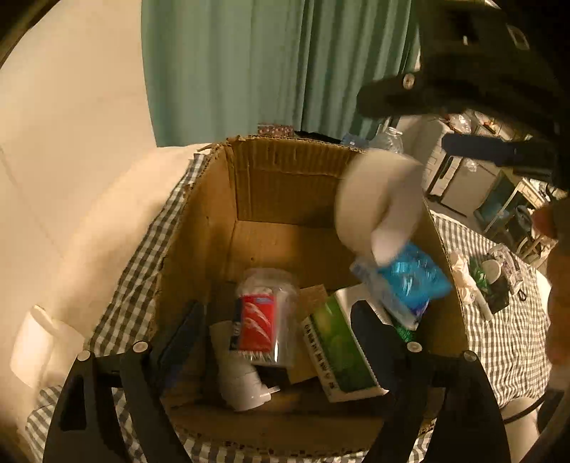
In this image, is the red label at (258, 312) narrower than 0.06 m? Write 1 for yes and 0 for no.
1
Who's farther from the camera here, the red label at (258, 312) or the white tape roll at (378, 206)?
red label
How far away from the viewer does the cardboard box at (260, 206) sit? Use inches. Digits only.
11.4
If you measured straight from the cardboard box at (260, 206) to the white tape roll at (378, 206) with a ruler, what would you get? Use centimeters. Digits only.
20.6
